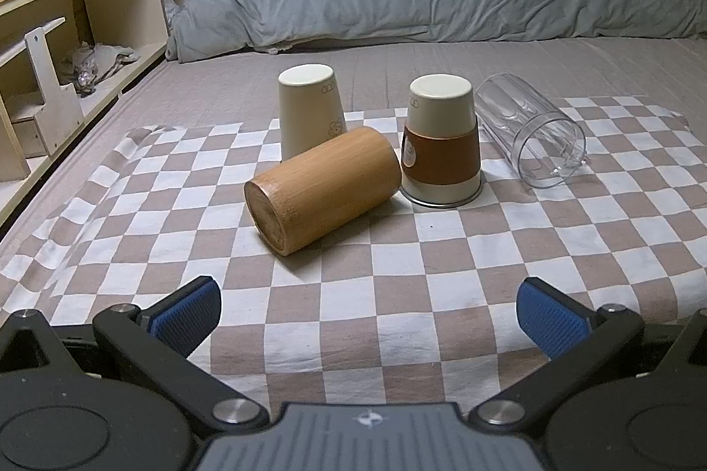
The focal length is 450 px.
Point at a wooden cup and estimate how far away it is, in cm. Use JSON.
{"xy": [338, 181], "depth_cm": 35.8}
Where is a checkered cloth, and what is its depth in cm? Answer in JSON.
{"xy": [398, 308], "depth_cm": 30.7}
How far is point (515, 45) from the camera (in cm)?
103.1
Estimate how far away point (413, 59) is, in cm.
96.5
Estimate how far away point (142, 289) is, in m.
0.331
